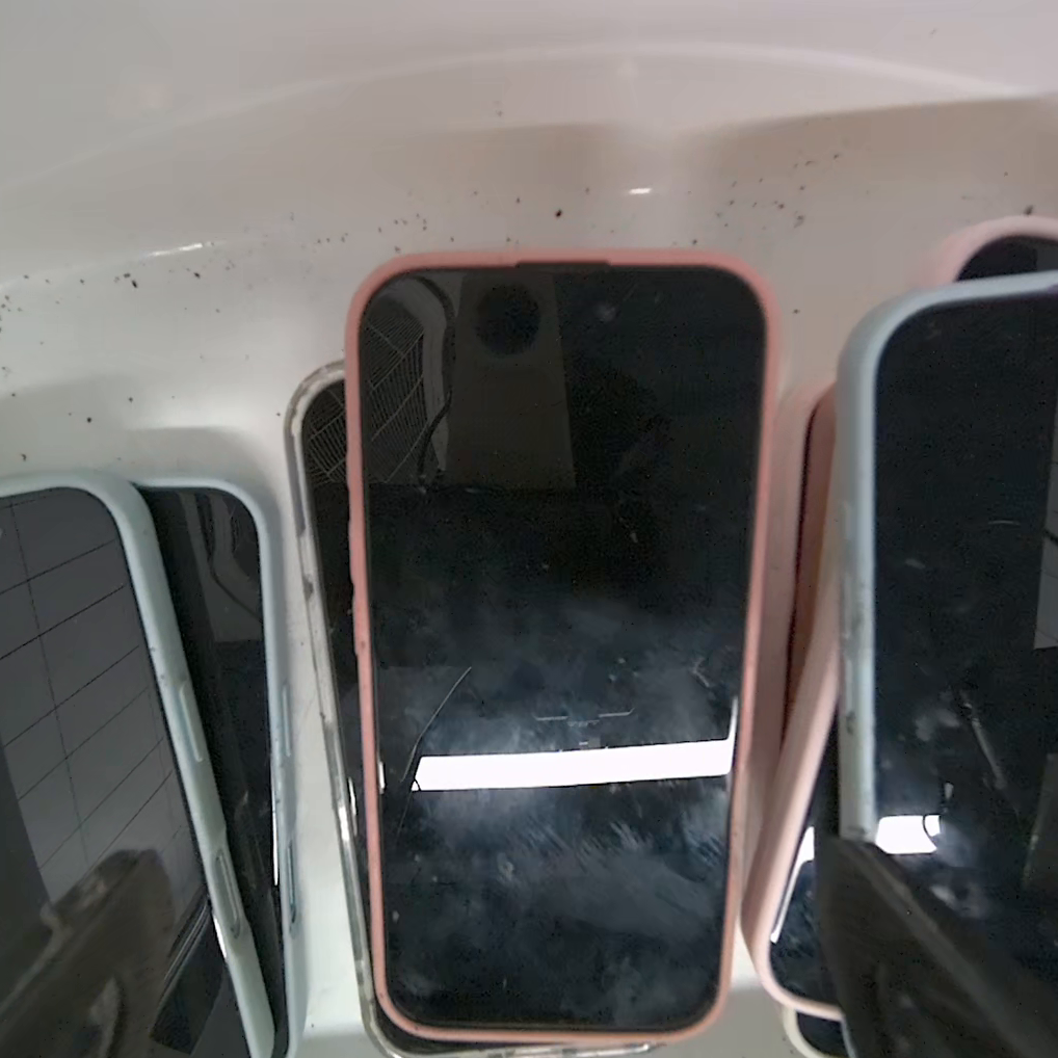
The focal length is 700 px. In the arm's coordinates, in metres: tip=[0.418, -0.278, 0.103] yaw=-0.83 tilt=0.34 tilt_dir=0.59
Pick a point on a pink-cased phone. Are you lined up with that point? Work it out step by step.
Pink-cased phone: at (559, 639)
Spot straight below the gripper: (454, 726)
Error right in the image ≈ 0.019 m
Error up in the image ≈ 0.016 m
Image right, in the arm's axes = (cos(yaw), sin(yaw)) = (cos(-0.83), sin(-0.83)) = (0.675, -0.738)
Image up, in the arm's axes = (-sin(yaw), cos(yaw)) = (0.738, 0.675)
Move = error right × image right + error up × image up = 0.019 × (0.675, -0.738) + 0.016 × (0.738, 0.675) = (0.025, -0.003) m
Goal = tip + move = (0.418, -0.278) + (0.025, -0.003) = (0.443, -0.281) m
Length of the move = √(0.025² + (-0.003)²) = 0.025 m
Lined up (within 0.02 m)? 0.025 ≥ 0.02, so no
